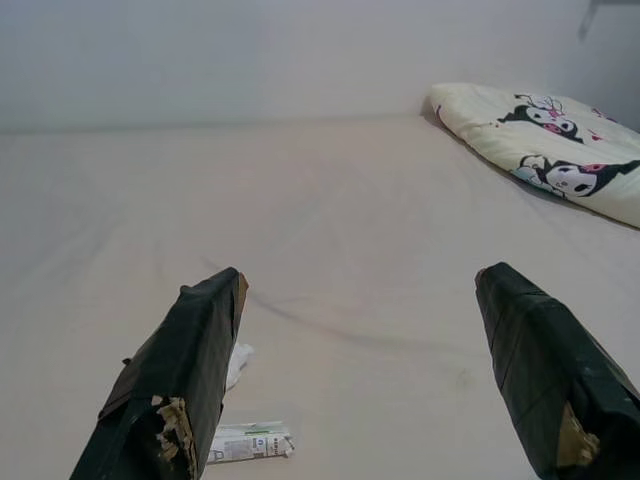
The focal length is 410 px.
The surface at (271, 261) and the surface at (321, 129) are 46.5 centimeters apart.
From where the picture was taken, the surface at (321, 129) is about 94.1 centimeters away.
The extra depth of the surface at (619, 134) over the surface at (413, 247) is 35.7 centimeters.
